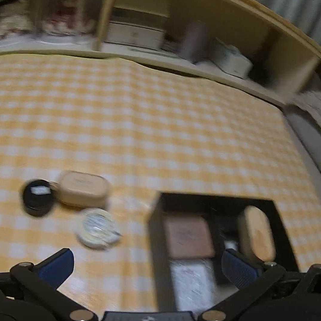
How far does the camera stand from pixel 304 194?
0.471 metres

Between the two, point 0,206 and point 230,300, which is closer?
point 230,300

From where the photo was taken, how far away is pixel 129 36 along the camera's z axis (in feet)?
1.991

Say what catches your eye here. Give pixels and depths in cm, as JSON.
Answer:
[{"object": "white tape measure", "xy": [97, 228], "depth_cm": 25.8}, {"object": "beige case", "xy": [84, 188], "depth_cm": 26.9}, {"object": "black round tin", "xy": [37, 196], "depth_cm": 25.4}, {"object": "box", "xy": [155, 219], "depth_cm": 26.7}]

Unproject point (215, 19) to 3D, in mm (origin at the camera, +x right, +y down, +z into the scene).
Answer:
(211, -544, 717)

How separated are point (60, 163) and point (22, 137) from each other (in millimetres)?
88

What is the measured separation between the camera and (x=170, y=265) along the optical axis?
20.5cm

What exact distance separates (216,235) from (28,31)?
28.56 inches

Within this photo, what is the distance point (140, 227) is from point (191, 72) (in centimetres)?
50.2

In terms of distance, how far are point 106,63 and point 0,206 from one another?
0.428m

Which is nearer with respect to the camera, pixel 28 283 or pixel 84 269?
pixel 28 283

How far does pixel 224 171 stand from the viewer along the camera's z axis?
417 mm

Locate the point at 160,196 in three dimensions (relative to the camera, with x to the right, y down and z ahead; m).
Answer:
(0.000, 0.042, 0.265)

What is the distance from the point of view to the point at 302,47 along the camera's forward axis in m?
0.653

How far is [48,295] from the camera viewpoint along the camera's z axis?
62mm

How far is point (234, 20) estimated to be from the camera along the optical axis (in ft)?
2.375

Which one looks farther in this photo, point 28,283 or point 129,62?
point 129,62

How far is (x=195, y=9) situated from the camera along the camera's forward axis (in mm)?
680
